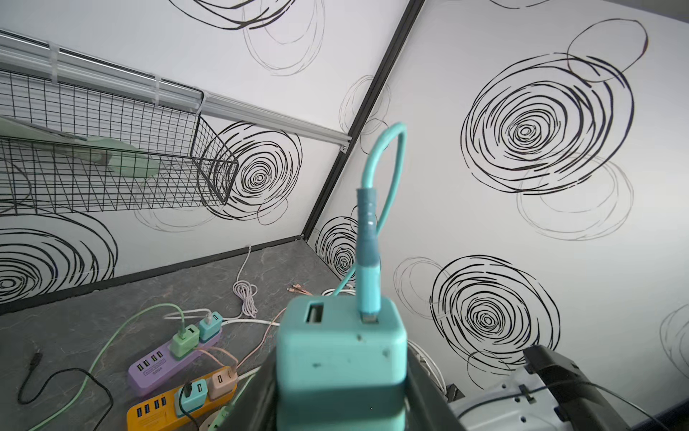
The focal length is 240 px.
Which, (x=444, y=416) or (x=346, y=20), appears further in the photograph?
(x=346, y=20)

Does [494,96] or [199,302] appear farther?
[494,96]

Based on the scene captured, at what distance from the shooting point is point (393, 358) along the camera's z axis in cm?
7.2

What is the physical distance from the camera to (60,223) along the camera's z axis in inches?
17.51

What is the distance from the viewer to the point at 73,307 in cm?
46.4

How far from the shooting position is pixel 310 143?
775mm

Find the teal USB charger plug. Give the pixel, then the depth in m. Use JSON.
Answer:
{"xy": [341, 358], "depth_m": 0.072}

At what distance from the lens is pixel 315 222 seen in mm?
1027

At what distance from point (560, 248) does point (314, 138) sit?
0.716m

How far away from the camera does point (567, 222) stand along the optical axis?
22.54 inches

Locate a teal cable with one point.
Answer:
[367, 231]

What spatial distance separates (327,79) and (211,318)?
2.029ft

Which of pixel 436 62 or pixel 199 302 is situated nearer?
pixel 199 302

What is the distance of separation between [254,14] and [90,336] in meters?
0.638

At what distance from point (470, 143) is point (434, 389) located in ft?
2.405

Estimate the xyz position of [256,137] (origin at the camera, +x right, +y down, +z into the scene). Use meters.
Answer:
(-0.224, -0.198, 0.628)

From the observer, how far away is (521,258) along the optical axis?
0.631 meters

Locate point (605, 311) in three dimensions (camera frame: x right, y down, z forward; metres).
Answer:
(0.605, 0.197, 0.549)

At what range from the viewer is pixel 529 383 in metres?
0.290
